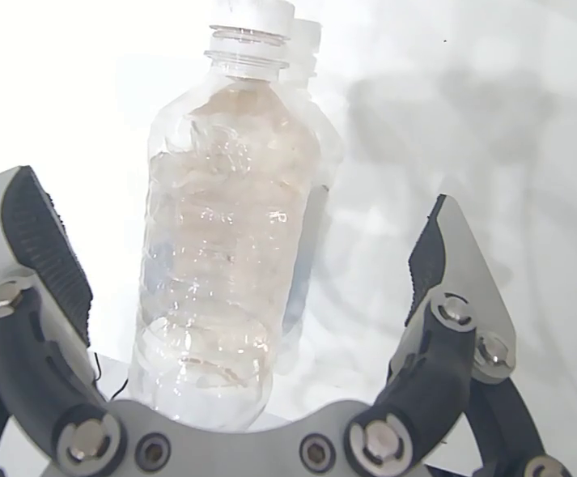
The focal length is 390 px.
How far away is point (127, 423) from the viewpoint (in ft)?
0.214

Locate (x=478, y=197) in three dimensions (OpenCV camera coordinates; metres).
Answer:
(0.079, -0.018, 0.170)

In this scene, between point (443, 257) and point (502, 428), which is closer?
point (502, 428)

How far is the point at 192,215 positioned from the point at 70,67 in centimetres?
12.1

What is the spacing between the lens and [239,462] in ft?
0.204

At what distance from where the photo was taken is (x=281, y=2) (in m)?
0.119

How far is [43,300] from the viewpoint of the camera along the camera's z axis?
0.276ft

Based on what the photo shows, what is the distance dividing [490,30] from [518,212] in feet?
0.242

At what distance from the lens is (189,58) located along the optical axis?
168mm

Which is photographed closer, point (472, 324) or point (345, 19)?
point (472, 324)

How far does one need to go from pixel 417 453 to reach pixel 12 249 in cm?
9.4

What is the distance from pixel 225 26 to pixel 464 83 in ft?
0.319

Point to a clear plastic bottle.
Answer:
(225,235)

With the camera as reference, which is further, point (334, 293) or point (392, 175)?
point (334, 293)

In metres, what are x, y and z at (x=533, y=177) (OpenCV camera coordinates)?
(0.098, -0.024, 0.163)

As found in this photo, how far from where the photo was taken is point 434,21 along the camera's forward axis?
0.478ft

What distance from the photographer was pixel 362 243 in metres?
0.188

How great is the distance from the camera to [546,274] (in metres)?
0.177
